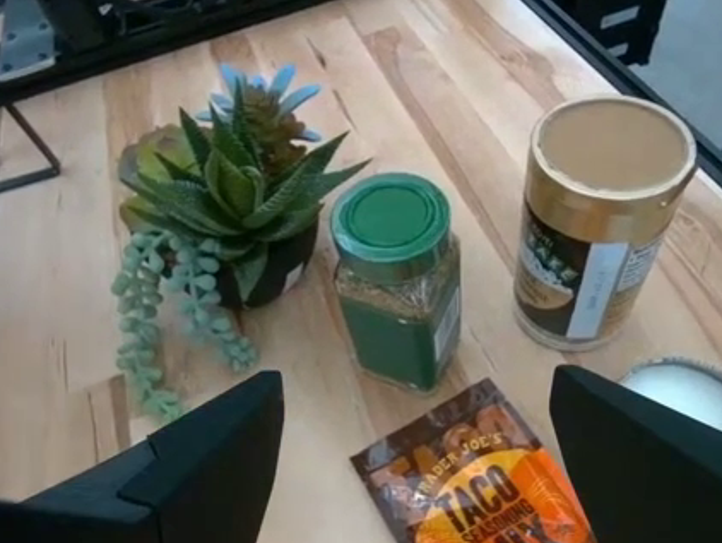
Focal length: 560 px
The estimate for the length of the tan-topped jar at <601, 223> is 5 inches.
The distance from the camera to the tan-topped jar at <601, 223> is 8 inches.
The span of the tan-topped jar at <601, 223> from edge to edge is 2 inches.
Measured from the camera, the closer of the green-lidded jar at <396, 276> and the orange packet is the green-lidded jar.
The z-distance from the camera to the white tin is 9 inches.
